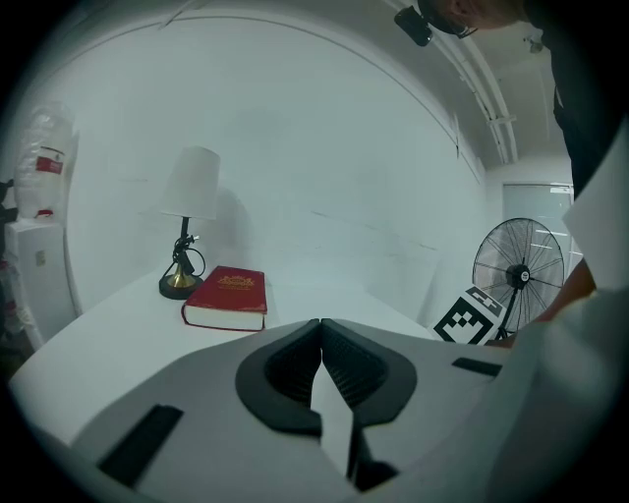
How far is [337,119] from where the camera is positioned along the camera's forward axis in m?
0.528

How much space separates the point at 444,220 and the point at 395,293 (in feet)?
2.313

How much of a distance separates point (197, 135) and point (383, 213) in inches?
33.16

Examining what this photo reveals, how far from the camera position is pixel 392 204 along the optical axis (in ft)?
2.249

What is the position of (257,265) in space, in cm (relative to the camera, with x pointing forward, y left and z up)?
(51.2, 20.8, -5.8)

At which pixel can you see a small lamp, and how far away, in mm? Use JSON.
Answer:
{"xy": [190, 195], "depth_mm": 268}

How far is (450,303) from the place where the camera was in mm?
1158

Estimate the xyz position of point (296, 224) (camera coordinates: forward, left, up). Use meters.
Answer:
(0.539, 0.072, 0.093)

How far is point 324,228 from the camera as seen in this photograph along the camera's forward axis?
0.580 metres

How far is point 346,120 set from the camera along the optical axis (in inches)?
21.41

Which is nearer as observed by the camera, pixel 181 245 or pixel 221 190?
pixel 181 245

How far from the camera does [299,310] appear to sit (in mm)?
410

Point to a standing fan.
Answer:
(519, 270)

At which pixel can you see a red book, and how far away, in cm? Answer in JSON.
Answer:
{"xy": [226, 297], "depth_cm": 29.9}

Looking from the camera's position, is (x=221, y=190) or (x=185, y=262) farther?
(x=221, y=190)

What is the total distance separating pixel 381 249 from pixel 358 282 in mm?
202

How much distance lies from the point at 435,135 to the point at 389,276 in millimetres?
1189

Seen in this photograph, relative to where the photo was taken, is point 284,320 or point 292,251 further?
point 292,251

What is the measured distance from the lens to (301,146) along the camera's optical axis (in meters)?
0.499

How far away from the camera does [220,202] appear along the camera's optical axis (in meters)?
0.437
